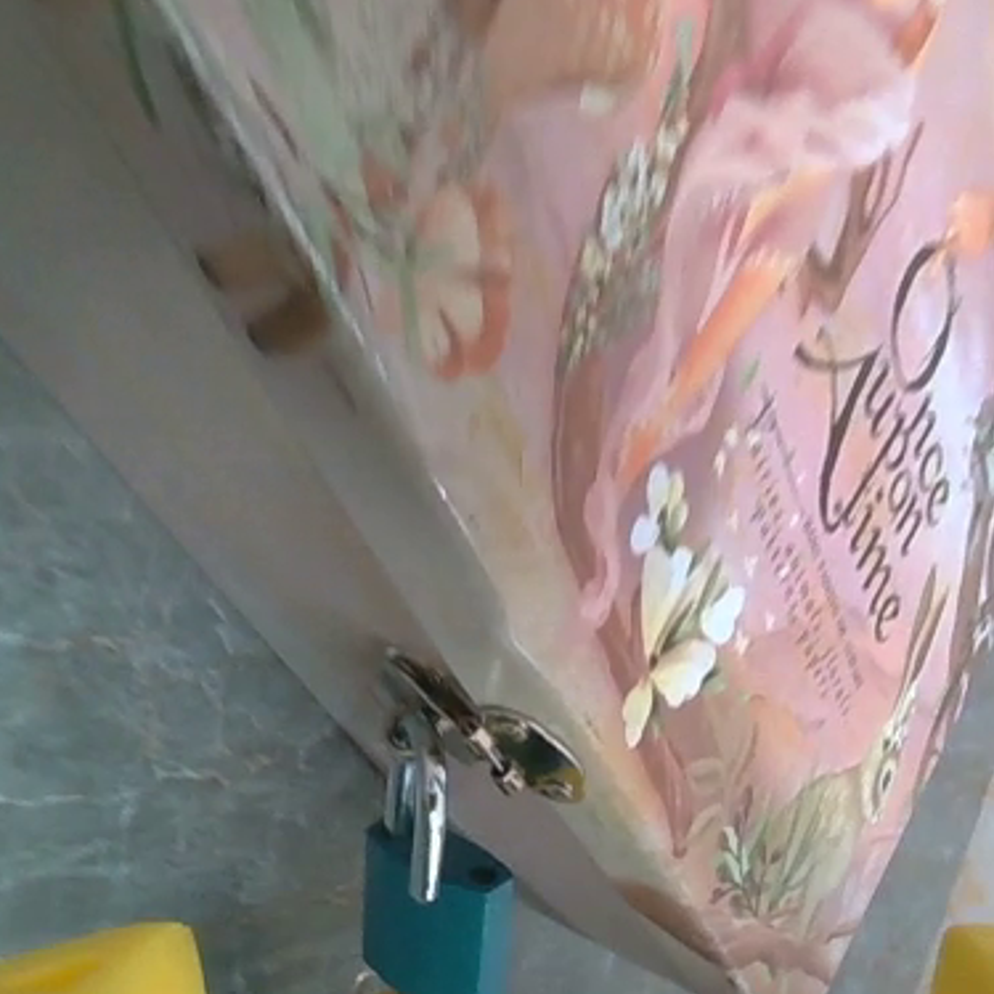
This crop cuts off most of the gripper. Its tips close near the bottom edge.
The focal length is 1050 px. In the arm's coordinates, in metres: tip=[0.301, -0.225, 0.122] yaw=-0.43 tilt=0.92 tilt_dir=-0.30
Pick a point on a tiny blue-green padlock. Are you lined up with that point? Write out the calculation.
Tiny blue-green padlock: at (438, 894)
Going straight down, the gripper lands at: (4, 680)
Gap right in the image ~ 0.027 m
Gap up in the image ~ -0.026 m
Image right, in the arm's axes = (cos(yaw), sin(yaw)) = (cos(-0.43), sin(-0.43)) = (0.909, -0.417)
Image up, in the arm's axes = (-sin(yaw), cos(yaw)) = (0.417, 0.909)
Move = gap right * image right + gap up * image up = 0.027 * (0.909, -0.417) + (-0.026) * (0.417, 0.909) = (0.014, -0.035) m
Target = tip + move = (0.301, -0.225) + (0.014, -0.035) = (0.315, -0.260) m
Distance to move = sqrt(0.014**2 + (-0.035)**2) = 0.038 m
Lined up (within 0.02 m)? 0.038 >= 0.02, so no
